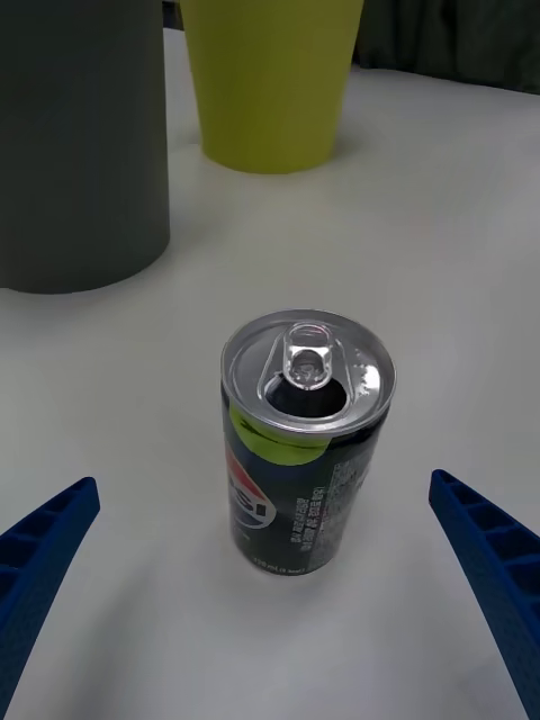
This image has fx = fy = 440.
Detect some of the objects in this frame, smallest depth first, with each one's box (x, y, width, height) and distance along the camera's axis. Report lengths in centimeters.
- black pepsi can: [222, 309, 174, 267], 12.8 cm
- dark gray cup: [0, 0, 169, 292], 28.2 cm
- yellow-green cup: [180, 0, 183, 173], 41.6 cm

